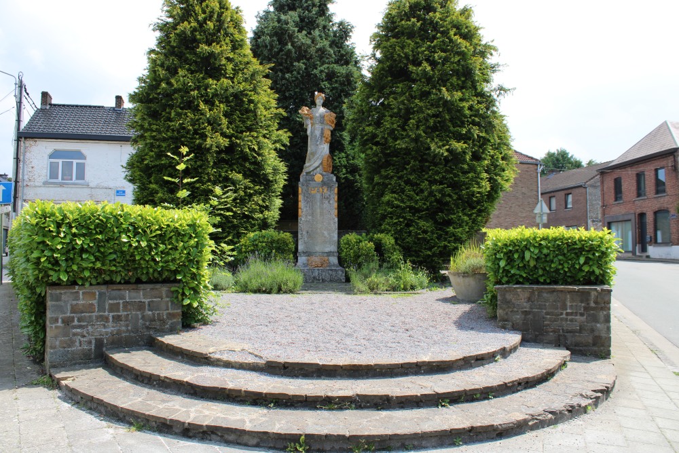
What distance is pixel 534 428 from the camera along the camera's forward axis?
3.89 meters

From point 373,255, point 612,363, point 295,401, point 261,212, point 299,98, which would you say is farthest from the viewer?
point 299,98

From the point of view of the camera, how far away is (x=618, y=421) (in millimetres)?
4141

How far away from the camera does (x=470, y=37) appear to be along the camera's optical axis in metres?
13.4

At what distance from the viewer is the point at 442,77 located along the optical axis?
42.2 feet

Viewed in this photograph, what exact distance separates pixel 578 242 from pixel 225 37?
40.3ft

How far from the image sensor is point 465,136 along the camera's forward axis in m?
12.7

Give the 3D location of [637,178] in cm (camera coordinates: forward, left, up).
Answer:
(3100, -2005, 324)

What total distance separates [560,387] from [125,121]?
23.2 meters

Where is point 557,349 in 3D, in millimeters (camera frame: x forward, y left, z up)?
(5684, -2680, -1514)

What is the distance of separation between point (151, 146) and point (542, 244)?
1143cm

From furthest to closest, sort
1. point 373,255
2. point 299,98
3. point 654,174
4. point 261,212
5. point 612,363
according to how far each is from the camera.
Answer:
point 654,174 → point 299,98 → point 261,212 → point 373,255 → point 612,363

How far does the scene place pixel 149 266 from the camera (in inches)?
222

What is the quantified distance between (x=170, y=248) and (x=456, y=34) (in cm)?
1095

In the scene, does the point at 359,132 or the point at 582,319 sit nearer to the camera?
the point at 582,319

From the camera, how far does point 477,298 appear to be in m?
8.25

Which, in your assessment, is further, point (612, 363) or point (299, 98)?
point (299, 98)

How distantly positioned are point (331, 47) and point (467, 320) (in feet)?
57.1

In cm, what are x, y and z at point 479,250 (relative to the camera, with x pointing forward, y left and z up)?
(921, -280, -49)

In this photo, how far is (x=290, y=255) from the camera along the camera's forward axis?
12.1 metres

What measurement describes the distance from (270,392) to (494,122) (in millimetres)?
11066

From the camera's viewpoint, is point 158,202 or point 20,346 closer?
point 20,346

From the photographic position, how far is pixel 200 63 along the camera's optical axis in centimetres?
1401
